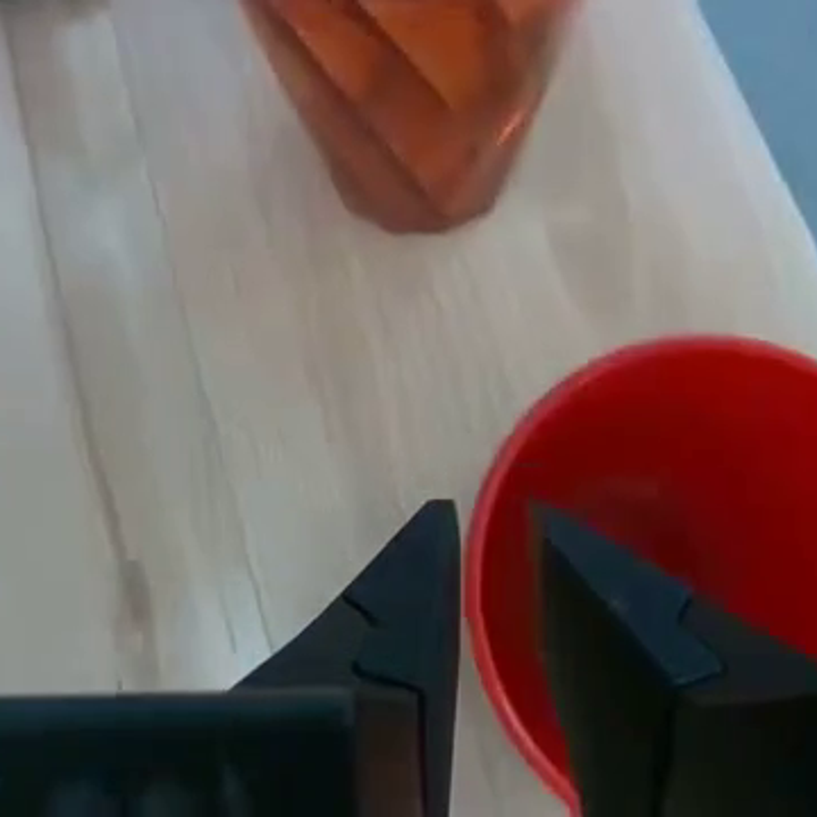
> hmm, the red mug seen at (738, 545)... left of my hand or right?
right
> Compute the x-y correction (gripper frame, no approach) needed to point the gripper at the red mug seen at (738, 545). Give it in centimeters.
right by 5.9 cm and down by 3.5 cm
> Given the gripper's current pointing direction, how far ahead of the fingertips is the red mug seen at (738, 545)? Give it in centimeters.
5.5 cm
